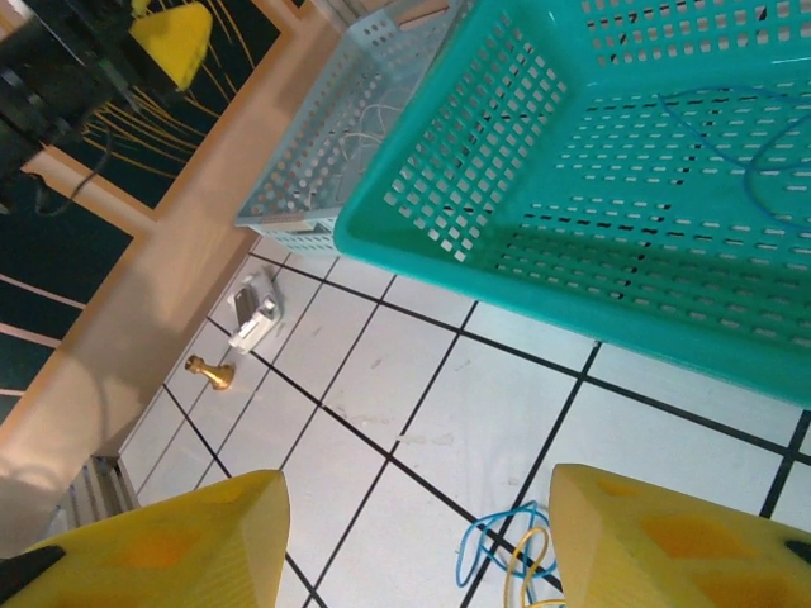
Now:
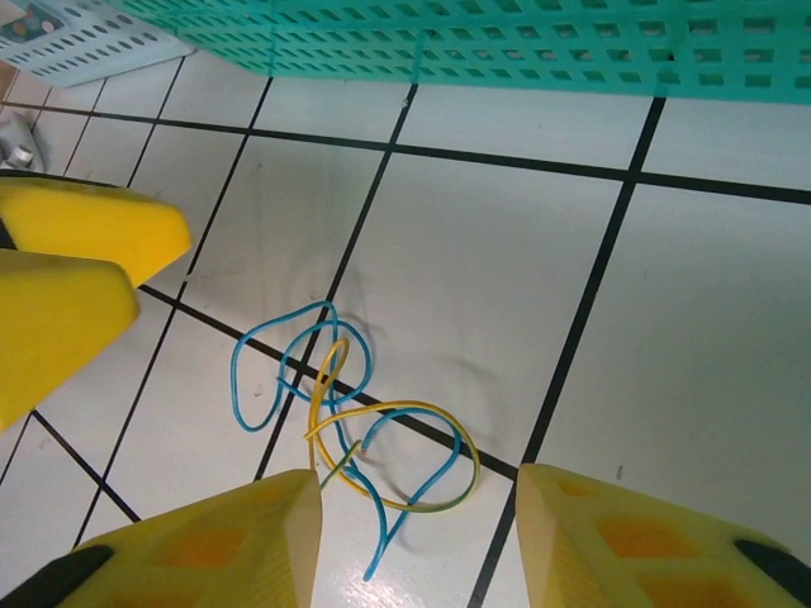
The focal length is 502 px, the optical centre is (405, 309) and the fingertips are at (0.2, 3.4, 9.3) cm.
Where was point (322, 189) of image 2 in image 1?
[522, 394]
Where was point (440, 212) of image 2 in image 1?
[625, 440]
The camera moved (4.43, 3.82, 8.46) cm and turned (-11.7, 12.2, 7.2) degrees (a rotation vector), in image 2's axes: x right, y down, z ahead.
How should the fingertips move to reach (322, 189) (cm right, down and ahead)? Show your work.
Same point in image 1: (522, 394)
Lens distortion: small
With the camera's turn undone = (522, 394) rotated by (11.7, -12.2, -7.2) degrees = (415, 282)
Parallax in x = 415 - 322 = 93 px
Pixels from centre = 415 - 405 = 10 px
Depth = (focal length · move right - pixels from centre · move ahead) / parallax = (502 · 4.43 - 10 · 8.46) / 93 = (2223.86 - 84.6) / 93 = 2139.26 / 93 = 23.0 cm
Right of the camera = (x - centre x) · depth / focal length = (322 - 405) · 23.0 / 502 = -3.8 cm
Down from the camera = (y - centre y) · depth / focal length = (189 - 309) · 23.0 / 502 = -5.5 cm
From the fingertips = (right, down, depth) - fingertips = (-3.8, -5.5, 23.0) - (0.2, 3.4, 9.3) = (-4.0, -8.9, 13.7) cm
Would closing now pinch that exact spot? no
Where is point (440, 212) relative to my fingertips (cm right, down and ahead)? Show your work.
Same point in image 1: (625, 440)
Lens distortion: small
With the camera's turn undone = (625, 440) rotated by (11.7, -12.2, -7.2) degrees = (510, 310)
Parallax in y = 310 - 212 = 98 px
Pixels from centre = 310 - 309 = 1 px
Depth = (focal length · move down - pixels from centre · move ahead) / parallax = (502 · 3.82 - 1 · 8.46) / 98 = (1917.64 - 8.46) / 98 = 1909.18 / 98 = 19.5 cm
Right of the camera = (x - centre x) · depth / focal length = (440 - 405) · 19.5 / 502 = 1.4 cm
Down from the camera = (y - centre y) · depth / focal length = (212 - 309) · 19.5 / 502 = -3.8 cm
From the fingertips = (right, down, depth) - fingertips = (1.4, -3.8, 19.5) - (0.2, 3.4, 9.3) = (1.2, -7.2, 10.2) cm
Would closing now pinch that exact spot? no
